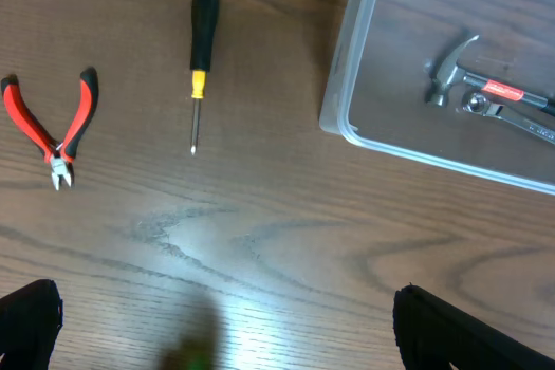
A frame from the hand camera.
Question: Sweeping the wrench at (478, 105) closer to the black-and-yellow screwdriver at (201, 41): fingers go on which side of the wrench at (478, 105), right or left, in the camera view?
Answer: Right

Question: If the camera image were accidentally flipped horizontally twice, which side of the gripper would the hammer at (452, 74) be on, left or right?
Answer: Right

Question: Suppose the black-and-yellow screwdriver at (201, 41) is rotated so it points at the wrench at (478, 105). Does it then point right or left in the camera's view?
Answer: Right

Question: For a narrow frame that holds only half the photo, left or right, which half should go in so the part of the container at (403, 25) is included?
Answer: Right

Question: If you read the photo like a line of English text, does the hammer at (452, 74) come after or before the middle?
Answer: After

